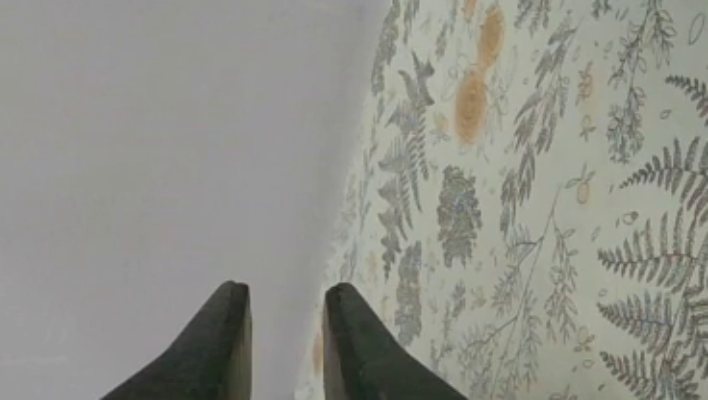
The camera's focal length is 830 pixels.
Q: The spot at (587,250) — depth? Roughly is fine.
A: I'd say 33 cm.
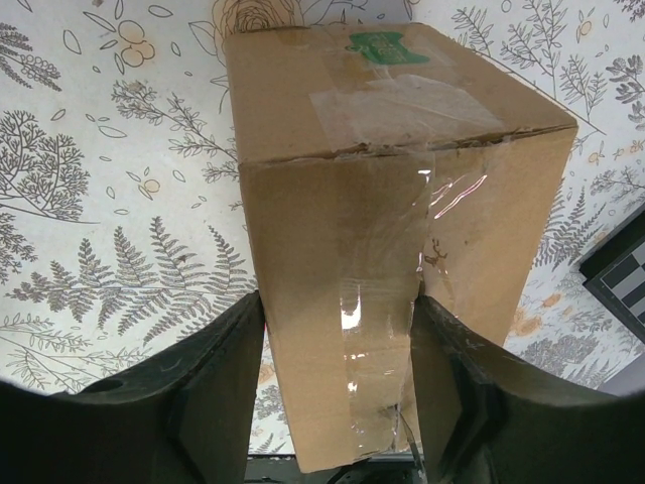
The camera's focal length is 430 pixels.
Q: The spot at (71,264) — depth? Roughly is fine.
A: I'd say 24 cm.
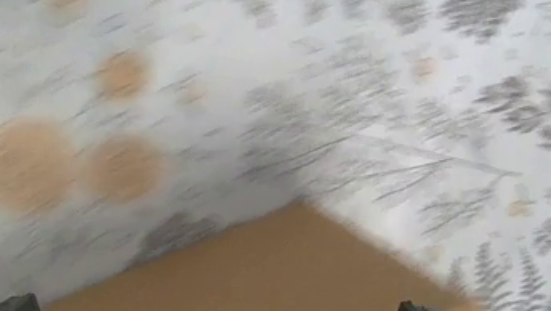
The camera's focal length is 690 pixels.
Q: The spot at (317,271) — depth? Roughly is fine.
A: I'd say 26 cm.
